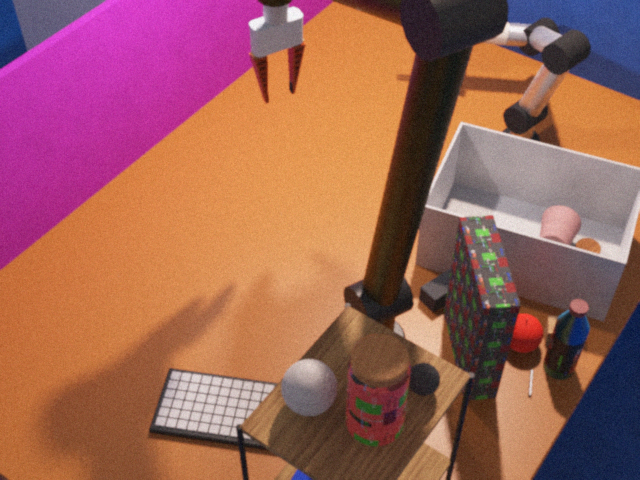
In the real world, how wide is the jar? 67 mm.
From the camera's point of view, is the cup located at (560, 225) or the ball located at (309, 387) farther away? The cup.
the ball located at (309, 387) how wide 64 mm.
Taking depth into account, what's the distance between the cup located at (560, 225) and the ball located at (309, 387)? 916 mm.
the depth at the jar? 971 mm.
